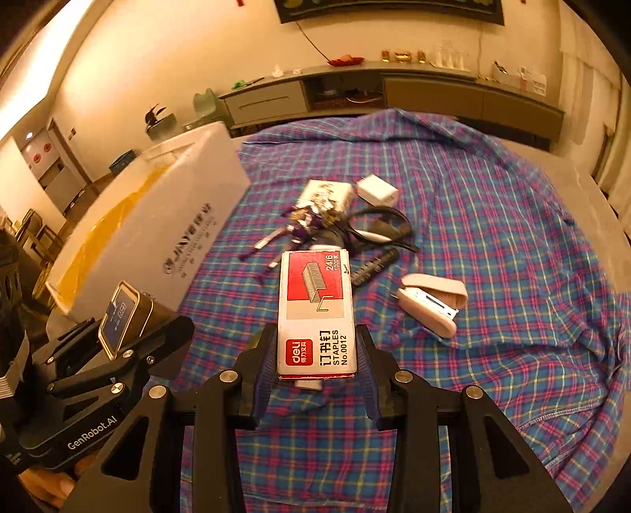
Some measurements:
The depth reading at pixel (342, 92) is 1.283 m.
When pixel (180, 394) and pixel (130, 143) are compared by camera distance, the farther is pixel (130, 143).
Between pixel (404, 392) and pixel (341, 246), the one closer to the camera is pixel (404, 392).
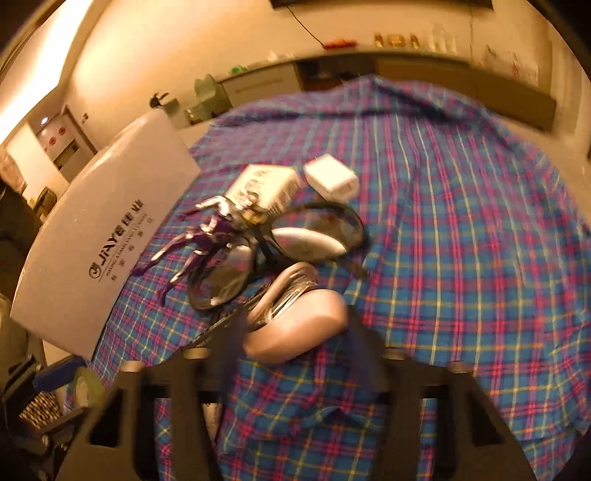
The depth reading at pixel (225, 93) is 1.337 m.
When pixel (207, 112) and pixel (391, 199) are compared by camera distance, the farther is pixel (207, 112).
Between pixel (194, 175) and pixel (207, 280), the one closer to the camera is pixel (207, 280).
